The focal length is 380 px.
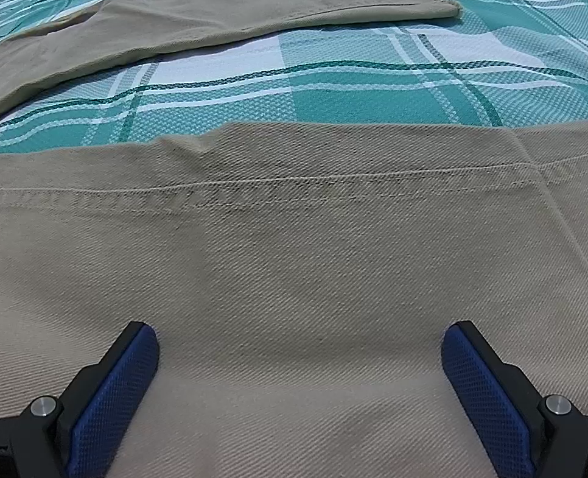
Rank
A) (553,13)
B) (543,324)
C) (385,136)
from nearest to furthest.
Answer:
(543,324) < (385,136) < (553,13)

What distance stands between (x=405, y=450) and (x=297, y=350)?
39 mm

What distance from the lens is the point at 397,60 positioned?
0.178 meters

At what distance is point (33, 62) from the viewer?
0.229 m

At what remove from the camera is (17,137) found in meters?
0.162

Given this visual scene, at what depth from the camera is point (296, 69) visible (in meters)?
0.174

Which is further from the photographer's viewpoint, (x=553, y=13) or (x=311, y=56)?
(x=553, y=13)

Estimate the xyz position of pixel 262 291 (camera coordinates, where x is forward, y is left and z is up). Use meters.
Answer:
(0.107, 0.009, -0.015)

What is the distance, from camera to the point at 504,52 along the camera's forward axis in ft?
0.620

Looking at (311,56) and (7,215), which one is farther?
(311,56)

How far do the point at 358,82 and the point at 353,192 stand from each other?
0.228 ft

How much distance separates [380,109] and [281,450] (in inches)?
5.17

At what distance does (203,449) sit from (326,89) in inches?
5.81

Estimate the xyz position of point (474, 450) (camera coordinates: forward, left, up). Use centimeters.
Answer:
(7.0, -4.2, -5.0)

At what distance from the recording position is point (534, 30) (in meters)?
0.217

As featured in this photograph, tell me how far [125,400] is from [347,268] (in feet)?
0.238

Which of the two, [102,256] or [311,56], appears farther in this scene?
[311,56]

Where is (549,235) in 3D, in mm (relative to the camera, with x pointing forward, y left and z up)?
(112, -92, 0)

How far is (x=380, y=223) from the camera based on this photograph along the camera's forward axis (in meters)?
0.119

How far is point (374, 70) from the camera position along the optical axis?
0.171 m

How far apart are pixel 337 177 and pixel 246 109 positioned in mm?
56

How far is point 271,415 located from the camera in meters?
0.084

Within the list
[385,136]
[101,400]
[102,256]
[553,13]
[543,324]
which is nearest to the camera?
[101,400]
